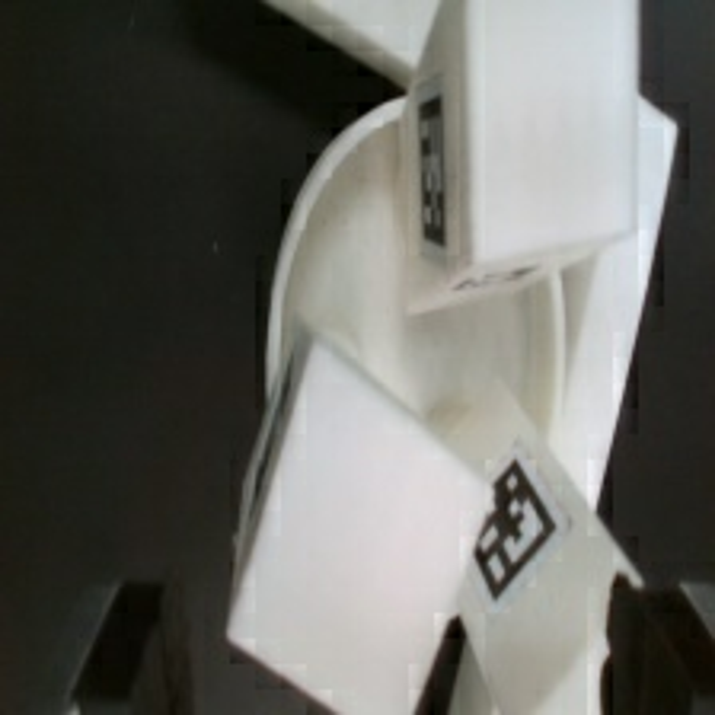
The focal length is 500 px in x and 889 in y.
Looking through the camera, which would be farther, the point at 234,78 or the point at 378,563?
the point at 234,78

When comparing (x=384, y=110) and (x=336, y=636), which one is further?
(x=384, y=110)

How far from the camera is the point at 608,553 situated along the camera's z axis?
12.8 centimetres

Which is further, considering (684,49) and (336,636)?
(684,49)

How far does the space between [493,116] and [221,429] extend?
12.7 centimetres

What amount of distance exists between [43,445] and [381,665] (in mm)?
147

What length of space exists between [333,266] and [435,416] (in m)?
0.051

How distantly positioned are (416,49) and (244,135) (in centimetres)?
6.4

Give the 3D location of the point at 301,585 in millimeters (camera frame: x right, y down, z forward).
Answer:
(-11, 23, 88)

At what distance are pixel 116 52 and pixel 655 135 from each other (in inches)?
7.15

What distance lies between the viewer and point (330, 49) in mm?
180

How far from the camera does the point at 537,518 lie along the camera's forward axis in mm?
142

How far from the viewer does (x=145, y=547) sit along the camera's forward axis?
0.190m

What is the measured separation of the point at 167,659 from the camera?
0.076 metres

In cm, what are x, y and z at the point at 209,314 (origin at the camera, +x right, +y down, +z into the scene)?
(-5.6, -0.8, 18.4)

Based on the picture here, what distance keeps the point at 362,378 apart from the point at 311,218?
0.090 m

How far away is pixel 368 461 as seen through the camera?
0.283 ft

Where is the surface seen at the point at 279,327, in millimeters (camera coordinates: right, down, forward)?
(-26, -4, 159)

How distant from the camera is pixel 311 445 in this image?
85 millimetres

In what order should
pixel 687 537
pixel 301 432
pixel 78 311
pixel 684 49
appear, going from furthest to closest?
pixel 687 537, pixel 684 49, pixel 78 311, pixel 301 432

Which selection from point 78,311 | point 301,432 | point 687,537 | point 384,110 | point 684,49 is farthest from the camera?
point 687,537

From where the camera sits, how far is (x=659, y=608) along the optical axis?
0.075 metres

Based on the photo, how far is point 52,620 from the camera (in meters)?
0.188
